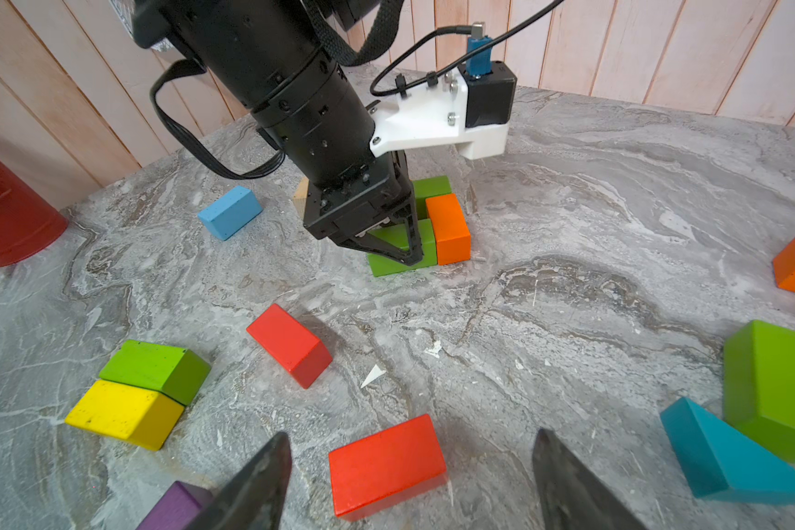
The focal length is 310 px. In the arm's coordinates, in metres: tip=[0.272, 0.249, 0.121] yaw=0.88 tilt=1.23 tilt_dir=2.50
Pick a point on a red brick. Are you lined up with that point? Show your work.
Red brick: at (386, 465)
Where the gripper would land if lowered vertically: (443, 512)
Error right in the image ~ -0.027 m
Error up in the image ~ 0.015 m
Image right, in the arm's axes = (cos(yaw), sin(yaw)) = (cos(0.88), sin(0.88)) = (0.637, 0.771)
Image up, in the arm's axes = (-sin(yaw), cos(yaw)) = (-0.771, 0.637)
Move = error right * image right + error up * image up = -0.027 * (0.637, 0.771) + 0.015 * (-0.771, 0.637) = (-0.029, -0.011) m
Target = tip + move = (0.272, 0.249) + (-0.029, -0.011) = (0.243, 0.238) m
Length of the move = sqrt((-0.029)**2 + (-0.011)**2) = 0.031 m
Lined up (within 0.02 m)? 0.031 >= 0.02, so no
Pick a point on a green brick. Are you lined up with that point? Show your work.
Green brick: at (780, 412)
Where the gripper would land if lowered vertically: (443, 512)
Error right in the image ~ 0.173 m
Error up in the image ~ 0.033 m
Image right, in the arm's axes = (cos(yaw), sin(yaw)) = (cos(0.88), sin(0.88)) = (0.637, 0.771)
Image up, in the arm's axes = (-sin(yaw), cos(yaw)) = (-0.771, 0.637)
Move = error right * image right + error up * image up = 0.173 * (0.637, 0.771) + 0.033 * (-0.771, 0.637) = (0.085, 0.154) m
Target = tip + move = (0.272, 0.249) + (0.085, 0.154) = (0.357, 0.403) m
Length of the move = sqrt(0.085**2 + 0.154**2) = 0.176 m
Lined up (within 0.02 m)? 0.176 >= 0.02, so no
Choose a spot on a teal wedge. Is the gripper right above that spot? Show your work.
Teal wedge: at (727, 460)
Where the gripper would land if lowered vertically: (443, 512)
Error right in the image ~ 0.137 m
Error up in the image ~ 0.013 m
Image right, in the arm's axes = (cos(yaw), sin(yaw)) = (cos(0.88), sin(0.88)) = (0.637, 0.771)
Image up, in the arm's axes = (-sin(yaw), cos(yaw)) = (-0.771, 0.637)
Move = error right * image right + error up * image up = 0.137 * (0.637, 0.771) + 0.013 * (-0.771, 0.637) = (0.077, 0.114) m
Target = tip + move = (0.272, 0.249) + (0.077, 0.114) = (0.349, 0.363) m
Length of the move = sqrt(0.077**2 + 0.114**2) = 0.138 m
Lined up (within 0.02 m)? 0.138 >= 0.02, so no
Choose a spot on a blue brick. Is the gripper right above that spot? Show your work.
Blue brick: at (230, 217)
Where the gripper would land if lowered vertically: (443, 512)
Error right in the image ~ -0.223 m
Error up in the image ~ 0.253 m
Image right, in the arm's axes = (cos(yaw), sin(yaw)) = (cos(0.88), sin(0.88)) = (0.637, 0.771)
Image up, in the arm's axes = (-sin(yaw), cos(yaw)) = (-0.771, 0.637)
Move = error right * image right + error up * image up = -0.223 * (0.637, 0.771) + 0.253 * (-0.771, 0.637) = (-0.337, -0.011) m
Target = tip + move = (0.272, 0.249) + (-0.337, -0.011) = (-0.065, 0.238) m
Length of the move = sqrt((-0.337)**2 + (-0.011)**2) = 0.337 m
Lined up (within 0.02 m)? 0.337 >= 0.02, so no
